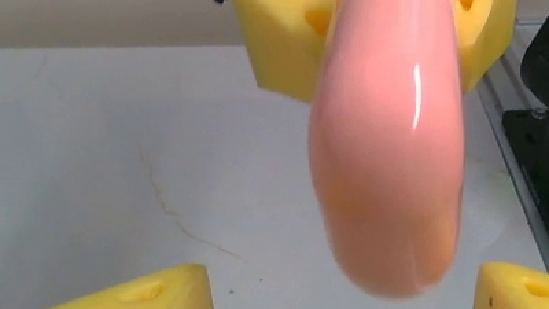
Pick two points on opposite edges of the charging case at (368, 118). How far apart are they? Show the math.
True span ~ 2.0 cm
Edge pixels: (310, 118), (463, 118)
Span in pixels = 463 - 310 = 153 px
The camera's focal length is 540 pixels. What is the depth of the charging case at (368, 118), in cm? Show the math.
Distance = focal length * true span / span in pixels = 540 * 2.0 / 153 = 7.1 cm
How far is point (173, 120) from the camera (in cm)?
53.4
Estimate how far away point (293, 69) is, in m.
0.117
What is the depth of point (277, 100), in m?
0.558
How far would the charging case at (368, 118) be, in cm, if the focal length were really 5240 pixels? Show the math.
Distance = focal length * true span / span in pixels = 5240 * 2.0 / 153 = 68.5 cm
